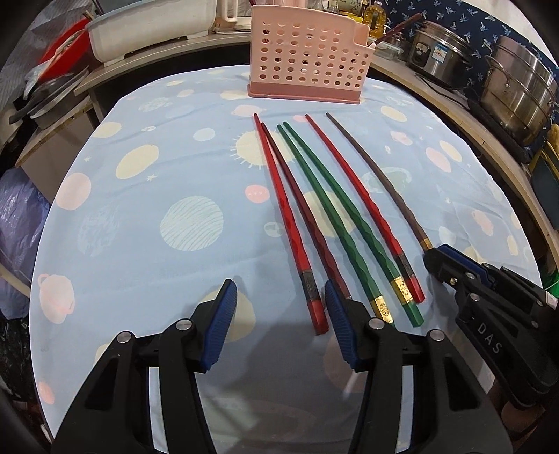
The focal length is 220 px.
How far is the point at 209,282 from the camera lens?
12.4 centimetres

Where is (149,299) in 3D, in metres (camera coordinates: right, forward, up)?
(-0.082, 0.113, -0.046)

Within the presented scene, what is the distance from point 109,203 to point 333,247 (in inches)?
7.66

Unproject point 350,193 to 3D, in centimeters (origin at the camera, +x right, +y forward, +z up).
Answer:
(6.0, 17.6, 2.8)

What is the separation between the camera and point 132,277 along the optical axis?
118mm

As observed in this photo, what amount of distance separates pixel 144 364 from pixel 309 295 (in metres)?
0.096

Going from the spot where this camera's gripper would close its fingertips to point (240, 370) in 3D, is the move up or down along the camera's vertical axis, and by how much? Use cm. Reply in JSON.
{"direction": "down", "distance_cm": 4.4}

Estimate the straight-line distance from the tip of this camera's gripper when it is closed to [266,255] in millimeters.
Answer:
20

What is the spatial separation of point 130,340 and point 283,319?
0.272ft

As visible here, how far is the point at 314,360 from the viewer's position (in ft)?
0.339

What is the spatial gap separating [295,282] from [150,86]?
0.464m

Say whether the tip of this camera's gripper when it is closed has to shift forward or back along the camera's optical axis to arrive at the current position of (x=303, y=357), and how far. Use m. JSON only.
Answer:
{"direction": "back", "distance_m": 0.026}

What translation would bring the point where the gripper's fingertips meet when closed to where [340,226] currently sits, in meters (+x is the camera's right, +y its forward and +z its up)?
(0.044, 0.021, 0.035)

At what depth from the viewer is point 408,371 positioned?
97mm

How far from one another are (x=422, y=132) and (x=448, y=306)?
287 millimetres

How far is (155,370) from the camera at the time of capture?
9.0cm

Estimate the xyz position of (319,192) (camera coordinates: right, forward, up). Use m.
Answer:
(0.032, 0.170, 0.028)

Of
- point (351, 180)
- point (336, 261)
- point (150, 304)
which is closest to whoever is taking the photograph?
point (150, 304)

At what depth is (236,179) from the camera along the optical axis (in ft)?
0.569

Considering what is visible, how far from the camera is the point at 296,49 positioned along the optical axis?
8.50 inches

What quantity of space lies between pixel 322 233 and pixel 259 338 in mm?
83

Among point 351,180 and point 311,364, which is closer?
point 311,364

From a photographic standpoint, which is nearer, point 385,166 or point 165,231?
point 165,231

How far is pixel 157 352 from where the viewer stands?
0.064m

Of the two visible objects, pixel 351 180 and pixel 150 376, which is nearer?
pixel 150 376

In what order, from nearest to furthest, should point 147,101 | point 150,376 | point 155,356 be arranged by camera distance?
1. point 155,356
2. point 150,376
3. point 147,101

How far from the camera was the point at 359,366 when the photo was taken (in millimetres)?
62
